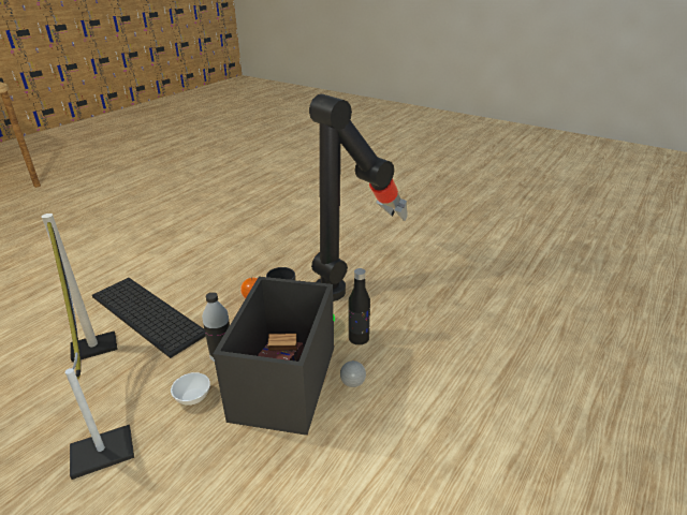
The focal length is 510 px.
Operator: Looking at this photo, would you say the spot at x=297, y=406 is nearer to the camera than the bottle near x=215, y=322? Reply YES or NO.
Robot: YES.
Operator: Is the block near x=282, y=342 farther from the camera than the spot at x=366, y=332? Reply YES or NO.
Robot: NO.
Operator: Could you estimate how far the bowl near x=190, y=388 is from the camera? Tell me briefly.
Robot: Close to 1.30 m.
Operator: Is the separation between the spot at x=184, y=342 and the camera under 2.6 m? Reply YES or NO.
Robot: YES.
